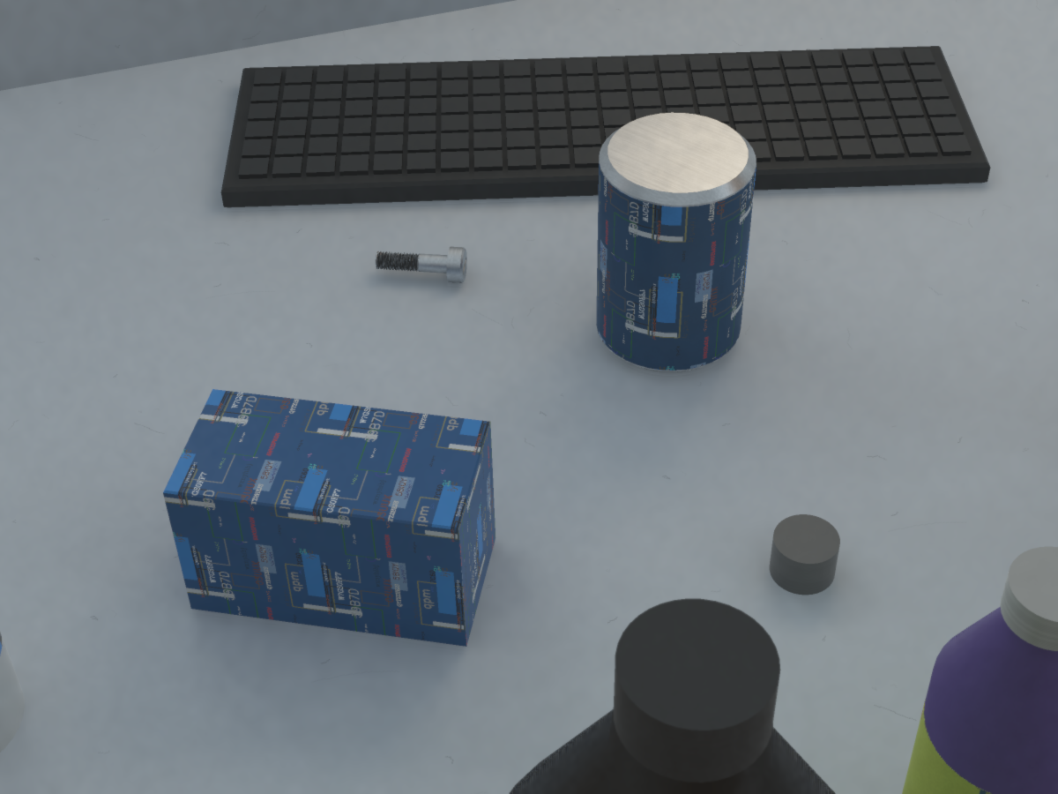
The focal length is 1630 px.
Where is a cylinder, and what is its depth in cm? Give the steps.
Pixel: (804, 554)
Edges: (798, 594), (810, 515)
Span in the image = √((810 − 798)² + (594 − 515)²) = 80 px
Real span ≈ 3.5 cm
Distance = focal length × real span ÷ span in the image = 1630 × 3.5 ÷ 80 = 71.3 cm
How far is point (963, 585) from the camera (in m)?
0.71
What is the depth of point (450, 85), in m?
0.98
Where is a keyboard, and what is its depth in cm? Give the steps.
Pixel: (573, 113)
Edges: (231, 137), (968, 114)
Span in the image = √((968 − 231)² + (137 − 114)²) = 737 px
Real span ≈ 43.2 cm
Distance = focal length × real span ÷ span in the image = 1630 × 43.2 ÷ 737 = 95.5 cm
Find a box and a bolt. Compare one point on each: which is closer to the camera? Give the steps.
Box: at (335, 515), depth ≈ 65.0 cm
Bolt: at (428, 263), depth ≈ 86.5 cm
Depths: 65.0 < 86.5
Closer: box
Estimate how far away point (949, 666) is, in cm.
52.0
